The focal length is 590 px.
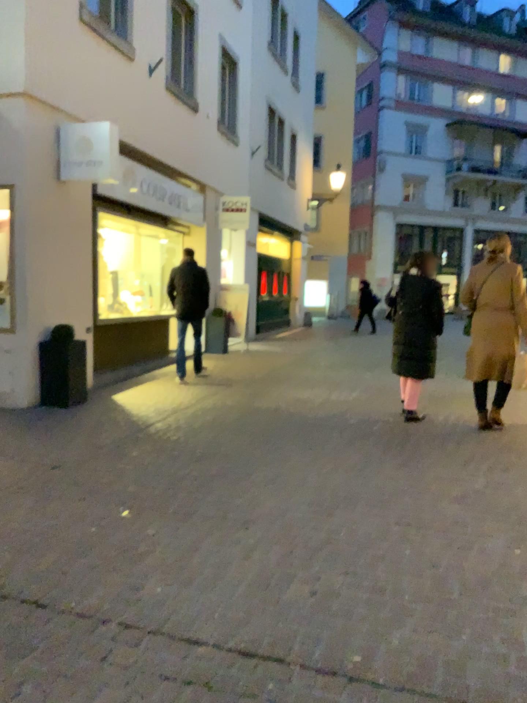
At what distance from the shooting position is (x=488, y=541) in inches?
112

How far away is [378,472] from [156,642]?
7.22 feet

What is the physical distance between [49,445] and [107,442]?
47cm

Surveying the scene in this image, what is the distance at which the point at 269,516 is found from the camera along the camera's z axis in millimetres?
3270

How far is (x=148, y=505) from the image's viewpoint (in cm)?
348

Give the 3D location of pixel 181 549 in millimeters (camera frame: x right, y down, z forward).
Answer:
(-400, 1010, 2883)

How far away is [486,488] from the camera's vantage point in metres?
3.58

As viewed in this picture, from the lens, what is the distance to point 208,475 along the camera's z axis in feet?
13.2

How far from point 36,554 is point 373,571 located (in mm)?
1632

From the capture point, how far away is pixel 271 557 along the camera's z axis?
9.08 feet

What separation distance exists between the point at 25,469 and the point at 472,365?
3.57 metres

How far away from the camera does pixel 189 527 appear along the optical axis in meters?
3.14

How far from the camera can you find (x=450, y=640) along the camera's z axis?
2.07 meters

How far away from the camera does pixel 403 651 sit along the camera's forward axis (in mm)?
2020

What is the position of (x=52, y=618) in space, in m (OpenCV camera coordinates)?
(-0.83, 1.08, 2.31)

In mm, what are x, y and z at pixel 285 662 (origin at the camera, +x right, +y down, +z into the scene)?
(78, 1078, 1987)
